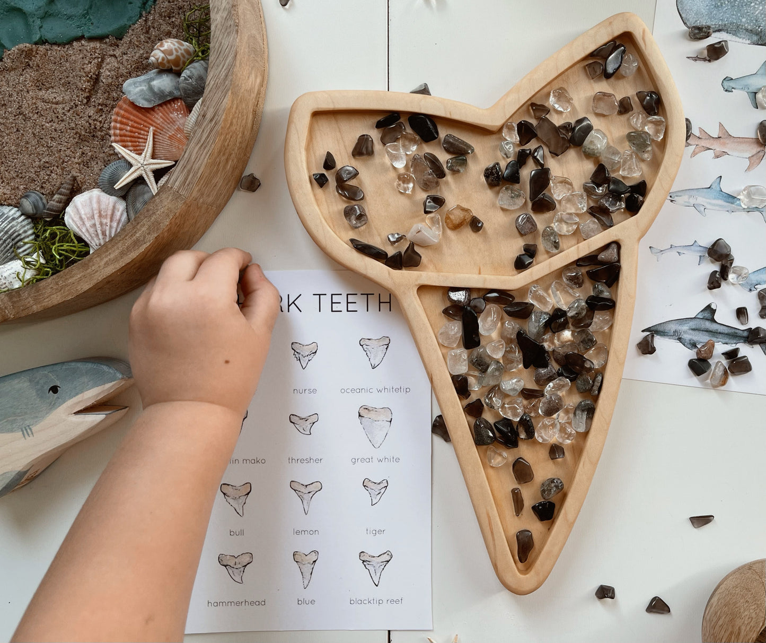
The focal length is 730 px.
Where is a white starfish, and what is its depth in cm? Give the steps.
Position in the image: (141, 163)
Edges: (125, 184), (152, 127)
Span in pixels = √((152 - 125)² + (184 - 127)²) = 63 px
True span ≈ 3.7 cm
Distance = focal length × true span / span in pixels = 730 × 3.7 / 63 = 42.9 cm
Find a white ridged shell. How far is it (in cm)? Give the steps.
Position in the image: (96, 217)
Edges: (63, 218), (127, 215)
Span in pixels = √((127 - 63)² + (218 - 215)²) = 64 px
True span ≈ 3.7 cm
Distance = focal length × true span / span in pixels = 730 × 3.7 / 64 = 42.2 cm
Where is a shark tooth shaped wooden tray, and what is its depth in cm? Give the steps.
Position in the image: (501, 276)
Edges: (469, 106), (547, 575)
Span in pixels = √((547 - 469)² + (575 - 106)²) = 475 px
True span ≈ 27.6 cm
Distance = focal length × true span / span in pixels = 730 × 27.6 / 475 = 42.4 cm
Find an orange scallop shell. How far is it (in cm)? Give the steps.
Position in the image: (155, 118)
Edges: (112, 122), (185, 134)
Span in pixels = √((185 - 112)² + (134 - 122)²) = 74 px
True span ≈ 4.4 cm
Distance = focal length × true span / span in pixels = 730 × 4.4 / 74 = 43.4 cm
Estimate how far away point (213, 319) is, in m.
0.38
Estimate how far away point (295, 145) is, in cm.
41.8
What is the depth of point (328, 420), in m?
0.45
